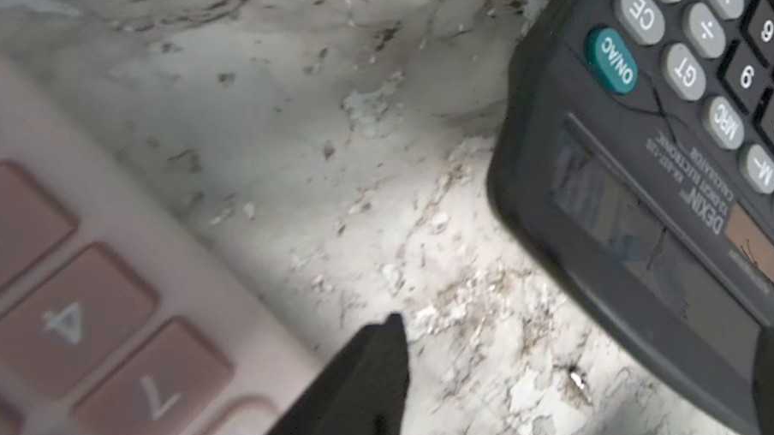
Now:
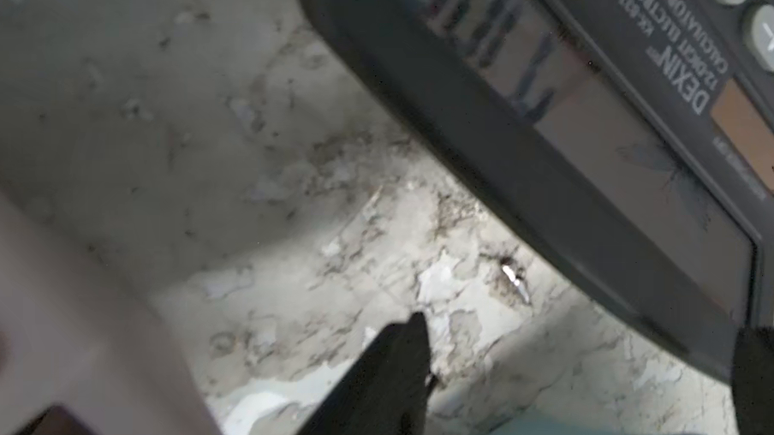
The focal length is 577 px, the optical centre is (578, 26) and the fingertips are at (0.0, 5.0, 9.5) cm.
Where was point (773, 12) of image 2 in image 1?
[759, 149]
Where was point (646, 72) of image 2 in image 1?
[681, 209]
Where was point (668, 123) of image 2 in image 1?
[699, 245]
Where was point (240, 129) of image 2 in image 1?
[388, 288]
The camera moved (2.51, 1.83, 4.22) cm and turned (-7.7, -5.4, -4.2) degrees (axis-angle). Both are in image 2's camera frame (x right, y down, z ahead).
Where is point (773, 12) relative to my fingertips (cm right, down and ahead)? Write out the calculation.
Match in image 1: (759, 149)
Lens distortion: small, but non-square pixels can throw off triangulation
Depth: about 11.3 cm
Right of the camera = (x - centre x) * depth / focal length = (773 - 578) * 11.3 / 577 = 3.8 cm
Down from the camera = (y - centre y) * depth / focal length = (12 - 26) * 11.3 / 577 = -0.3 cm
Offset = (right, down, depth) - fingertips = (3.8, -0.3, 11.3) - (0.0, 5.0, 9.5) = (3.8, -5.3, 1.8) cm
Between the fingers? no
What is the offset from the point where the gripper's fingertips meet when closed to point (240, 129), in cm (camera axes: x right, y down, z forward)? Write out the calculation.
Match in image 1: (388, 288)
Lens distortion: small
With the camera's turn undone = (388, 288) rotated by (7.7, 5.4, 4.2) degrees = (440, 183)
Parallax in x = 440 - 240 = 200 px
Pixels from centre = 440 - 578 = -138 px
Depth = (focal length * move right - pixels from centre * move ahead) / parallax = (577 * 2.51 - (-138) * 4.22) / 200 = (1448.27 - (-582.36)) / 200 = 2030.63 / 200 = 10.2 cm
Right of the camera = (x - centre x) * depth / focal length = (240 - 578) * 10.2 / 577 = -6.0 cm
Down from the camera = (y - centre y) * depth / focal length = (129 - 26) * 10.2 / 577 = 1.8 cm
Offset = (right, down, depth) - fingertips = (-6.0, 1.8, 10.2) - (0.0, 5.0, 9.5) = (-6.0, -3.2, 0.7) cm
Between the fingers? no
